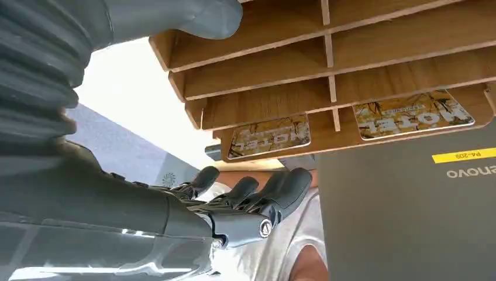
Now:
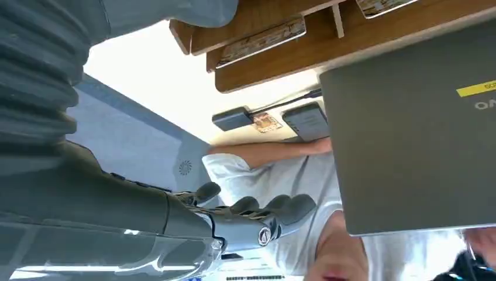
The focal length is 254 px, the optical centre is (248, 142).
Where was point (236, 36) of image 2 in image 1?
[244, 121]
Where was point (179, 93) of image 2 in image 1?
[175, 128]
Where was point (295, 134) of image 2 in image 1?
[282, 165]
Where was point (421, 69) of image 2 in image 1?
hidden
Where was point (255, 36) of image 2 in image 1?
[263, 124]
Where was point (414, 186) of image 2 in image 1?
[392, 246]
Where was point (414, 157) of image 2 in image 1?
[393, 218]
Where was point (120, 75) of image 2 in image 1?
[119, 110]
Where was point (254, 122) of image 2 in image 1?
hidden
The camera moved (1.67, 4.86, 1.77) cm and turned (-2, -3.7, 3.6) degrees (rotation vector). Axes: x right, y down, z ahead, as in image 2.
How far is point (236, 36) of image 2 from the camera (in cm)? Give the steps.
In image 1: (244, 121)
Lens distortion: small
Without the rotation = (244, 121) rotated by (2, 3.7, -3.6) degrees = (259, 112)
Disparity in y = 112 - 36 = 76 px
Pixels from centre = 112 - 142 = -30 px
Depth = (focal length * move down - pixels from centre * move ahead) / disparity = (254 * 4.86 - (-30) * 1.77) / 76 = (1234.44 - (-53.1)) / 76 = 1287.54 / 76 = 16.9 cm
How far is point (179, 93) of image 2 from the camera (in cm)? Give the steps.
In image 1: (175, 128)
Lens distortion: small
Without the rotation = (175, 128) rotated by (2, 3.7, -3.6) degrees = (191, 123)
Disparity in y = 123 - 93 = 30 px
Pixels from centre = 123 - 142 = -19 px
Depth = (focal length * move down - pixels from centre * move ahead) / disparity = (254 * 4.86 - (-19) * 1.77) / 30 = (1234.44 - (-33.63)) / 30 = 1268.07 / 30 = 42.3 cm
